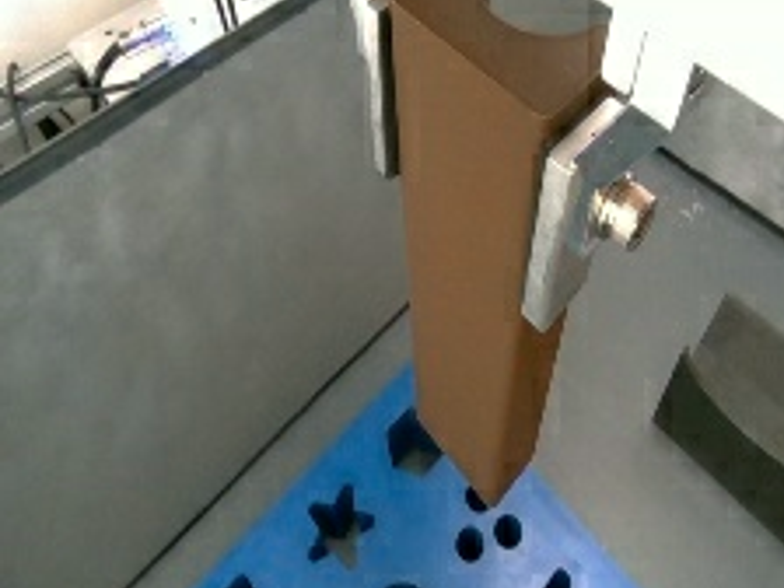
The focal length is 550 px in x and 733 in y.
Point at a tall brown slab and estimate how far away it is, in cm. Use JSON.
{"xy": [477, 208], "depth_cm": 14.2}
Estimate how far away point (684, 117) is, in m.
0.587
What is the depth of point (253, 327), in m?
0.437
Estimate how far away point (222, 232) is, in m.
0.423
